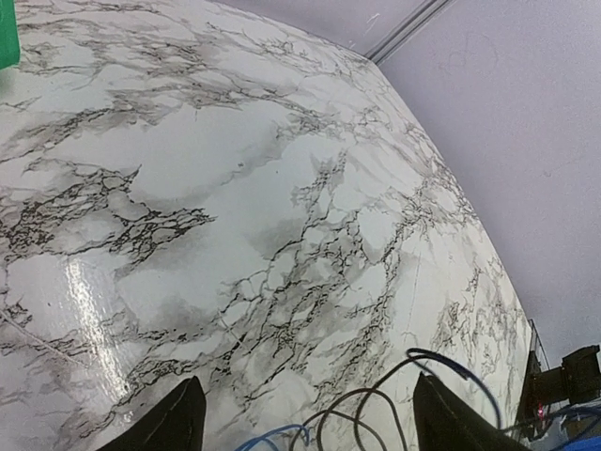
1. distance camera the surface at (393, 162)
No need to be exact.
The surface at (393, 162) sits about 414mm away.
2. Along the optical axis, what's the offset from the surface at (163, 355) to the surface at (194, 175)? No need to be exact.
63mm, approximately.
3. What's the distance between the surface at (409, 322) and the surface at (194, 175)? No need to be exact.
It's about 218mm.
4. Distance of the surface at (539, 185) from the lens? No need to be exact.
The depth is 526mm.
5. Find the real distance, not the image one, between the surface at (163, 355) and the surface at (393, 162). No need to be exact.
About 370mm apart.
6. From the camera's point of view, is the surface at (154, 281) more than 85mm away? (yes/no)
Yes
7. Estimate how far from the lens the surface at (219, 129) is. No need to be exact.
The depth is 233mm.
